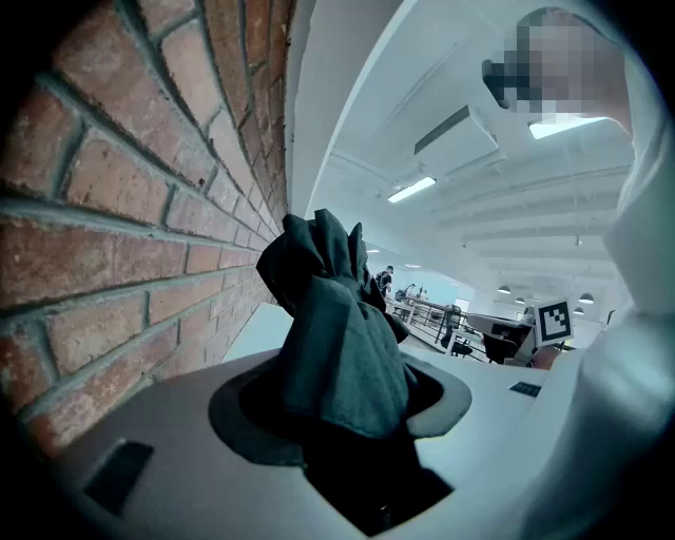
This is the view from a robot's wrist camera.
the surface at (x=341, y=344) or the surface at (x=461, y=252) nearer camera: The surface at (x=341, y=344).
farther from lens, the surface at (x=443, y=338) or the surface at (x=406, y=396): The surface at (x=443, y=338).
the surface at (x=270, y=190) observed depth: 50 cm.
